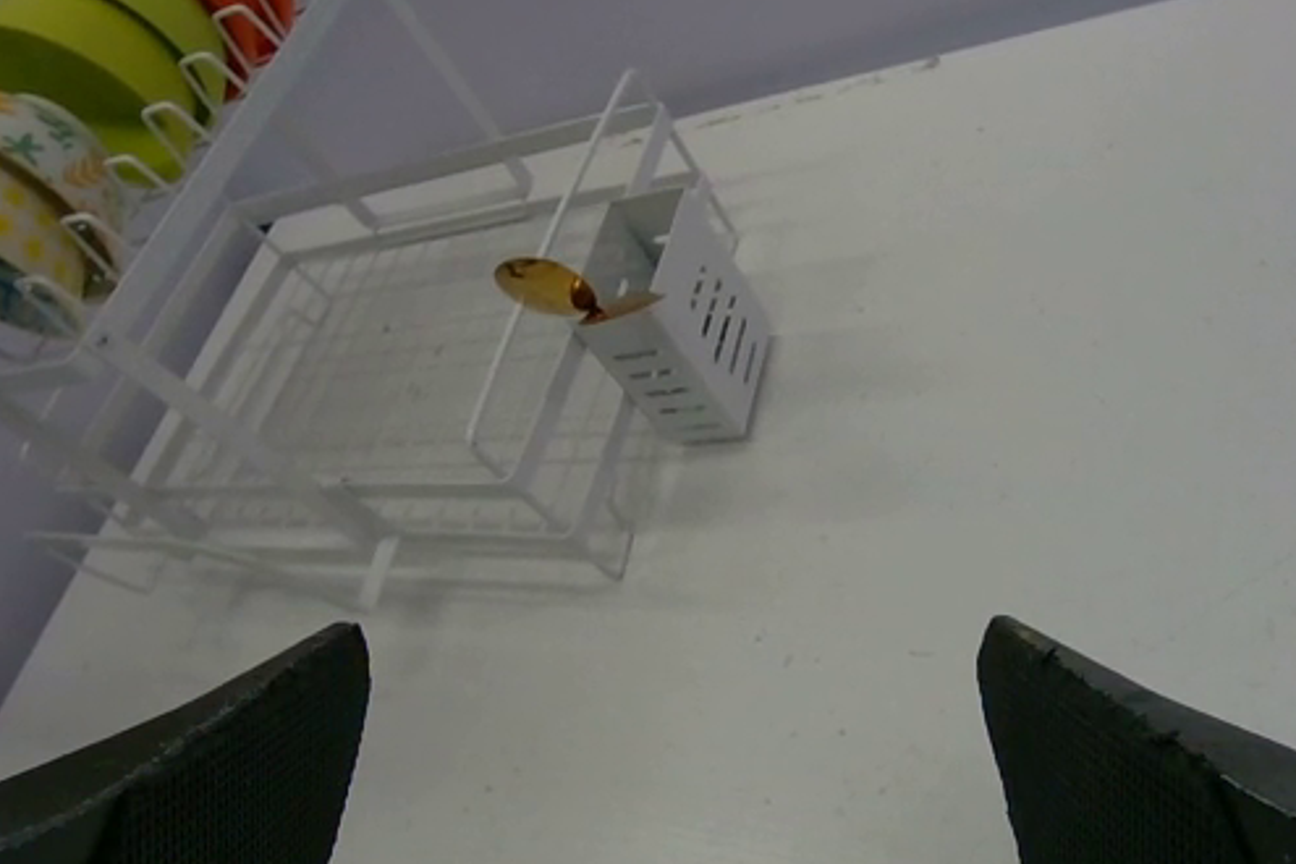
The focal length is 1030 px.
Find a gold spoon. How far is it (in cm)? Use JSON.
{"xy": [548, 286], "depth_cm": 44.1}
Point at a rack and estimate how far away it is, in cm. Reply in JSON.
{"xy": [367, 414], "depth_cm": 75.5}
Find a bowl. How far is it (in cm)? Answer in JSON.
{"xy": [48, 37], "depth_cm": 46.7}
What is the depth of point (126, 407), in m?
0.92
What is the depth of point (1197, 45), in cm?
57.9
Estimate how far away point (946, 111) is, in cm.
64.5
